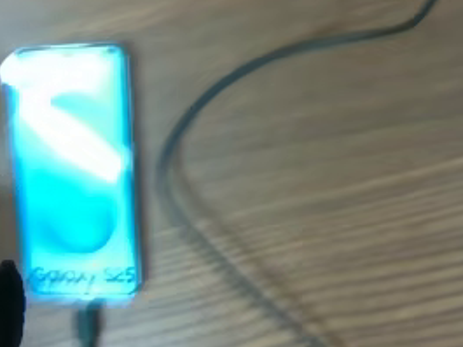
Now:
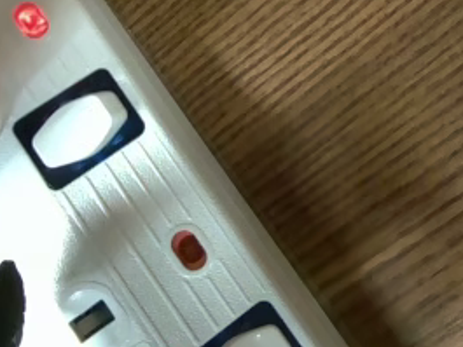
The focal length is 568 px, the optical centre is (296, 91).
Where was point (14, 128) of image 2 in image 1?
out of view
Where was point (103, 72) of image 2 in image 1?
out of view
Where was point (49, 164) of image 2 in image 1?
out of view
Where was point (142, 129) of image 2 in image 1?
out of view
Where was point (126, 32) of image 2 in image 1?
out of view
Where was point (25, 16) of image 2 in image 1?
out of view
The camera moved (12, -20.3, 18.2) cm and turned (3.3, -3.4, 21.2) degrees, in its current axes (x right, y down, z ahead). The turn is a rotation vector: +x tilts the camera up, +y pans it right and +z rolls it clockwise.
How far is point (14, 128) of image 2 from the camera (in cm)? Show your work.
Same point in image 1: out of view, so can't triangulate
Estimated depth ≈ 10.9 cm
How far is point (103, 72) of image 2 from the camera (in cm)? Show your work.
Same point in image 1: out of view, so can't triangulate
Estimated depth ≈ 11.2 cm
